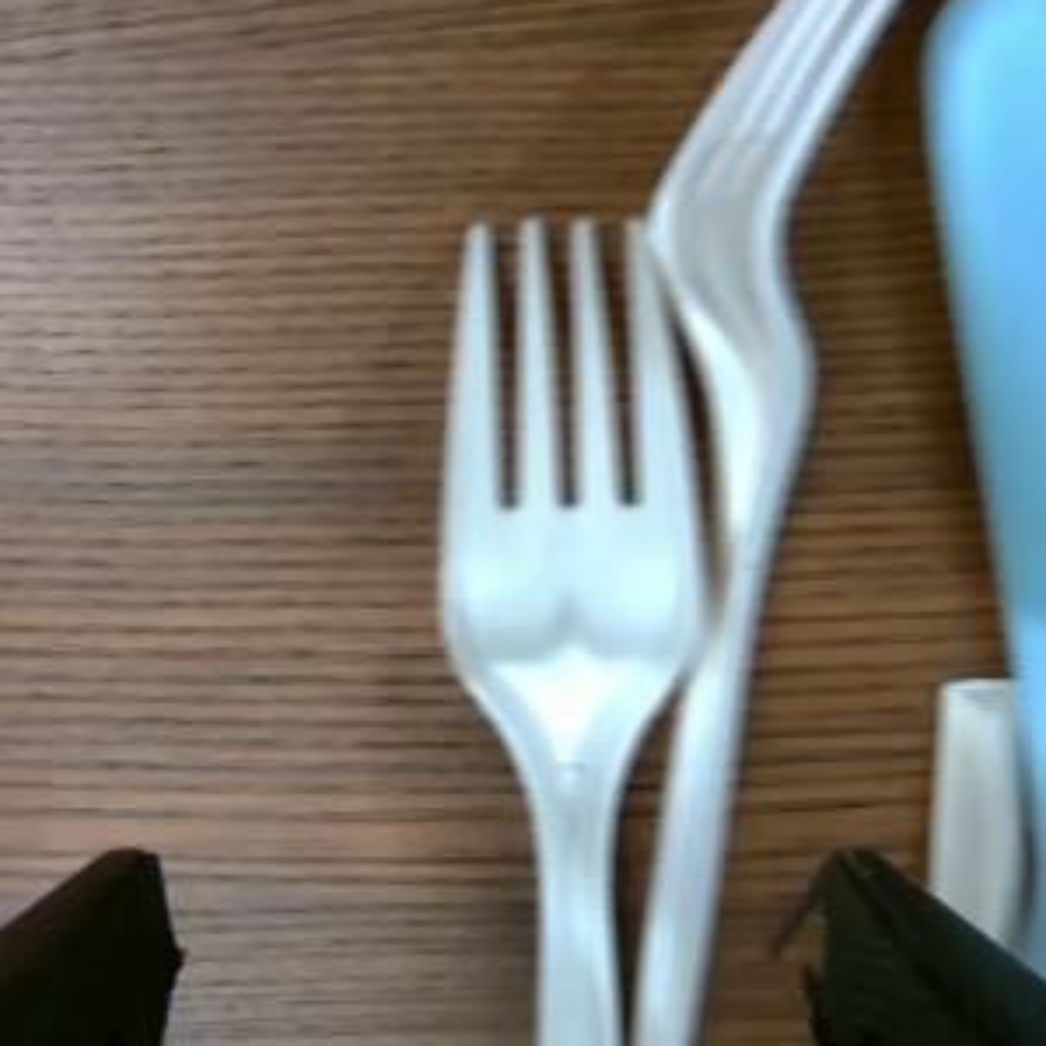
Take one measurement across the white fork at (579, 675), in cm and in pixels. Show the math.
Physical size ~ 2.5 cm
Edges: (460, 675), (680, 675)
Size in pixels = 680 - 460 = 220 px
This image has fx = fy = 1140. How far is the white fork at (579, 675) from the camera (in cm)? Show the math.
Depth = focal length * physical size / size in pixels = 1140 * 2.5 / 220 = 13.0 cm
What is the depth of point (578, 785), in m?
0.13
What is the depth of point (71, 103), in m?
0.13
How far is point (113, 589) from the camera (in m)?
0.14
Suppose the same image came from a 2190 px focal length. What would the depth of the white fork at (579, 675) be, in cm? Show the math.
Depth = focal length * physical size / size in pixels = 2190 * 2.5 / 220 = 24.9 cm
